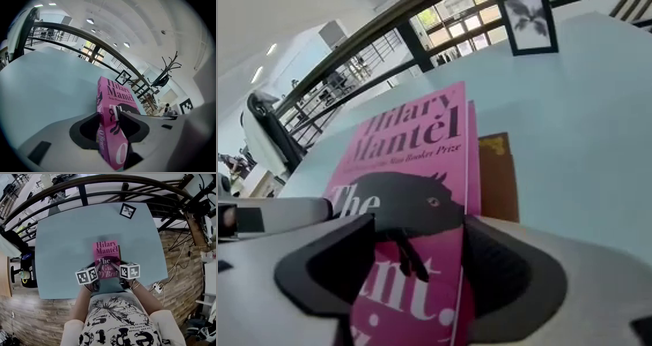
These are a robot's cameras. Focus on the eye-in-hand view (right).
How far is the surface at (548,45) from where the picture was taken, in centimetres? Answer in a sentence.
The surface at (548,45) has a depth from the camera of 28.5cm.
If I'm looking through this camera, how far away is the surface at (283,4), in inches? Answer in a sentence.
The surface at (283,4) sits 69.6in from the camera.
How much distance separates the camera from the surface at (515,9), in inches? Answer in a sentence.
The surface at (515,9) has a depth from the camera of 10.0in.
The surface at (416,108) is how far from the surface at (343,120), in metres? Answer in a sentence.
The surface at (416,108) lies at a distance from the surface at (343,120) of about 0.668m.
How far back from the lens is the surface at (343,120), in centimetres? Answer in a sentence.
The surface at (343,120) lies at roughly 68.4cm from the camera.
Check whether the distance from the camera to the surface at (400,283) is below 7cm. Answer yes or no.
no
